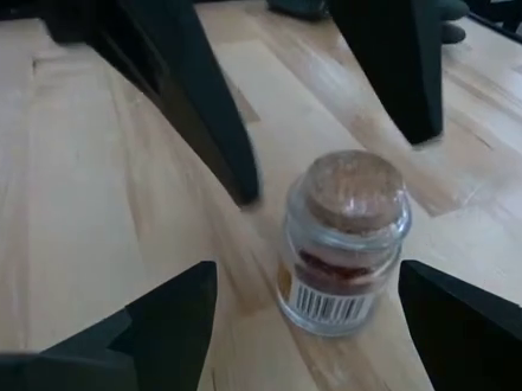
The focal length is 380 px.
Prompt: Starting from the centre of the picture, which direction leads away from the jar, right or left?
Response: left

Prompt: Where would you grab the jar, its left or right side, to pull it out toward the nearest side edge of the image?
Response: right

